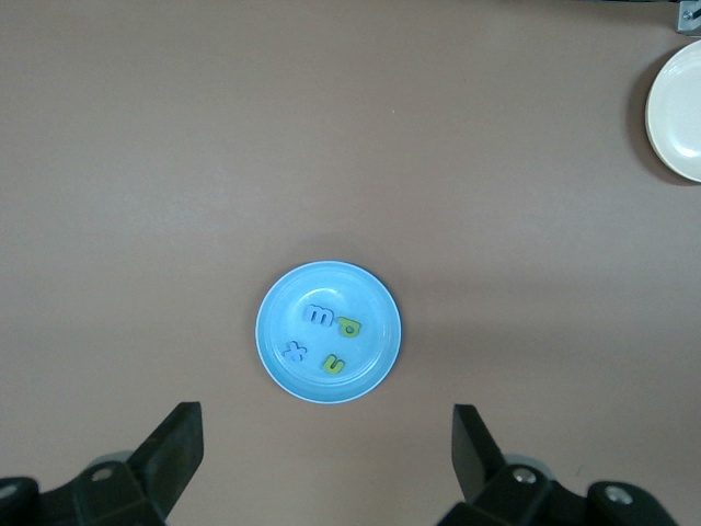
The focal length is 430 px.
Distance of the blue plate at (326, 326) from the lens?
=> It's about 603 mm away.
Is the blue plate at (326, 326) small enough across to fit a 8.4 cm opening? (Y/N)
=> N
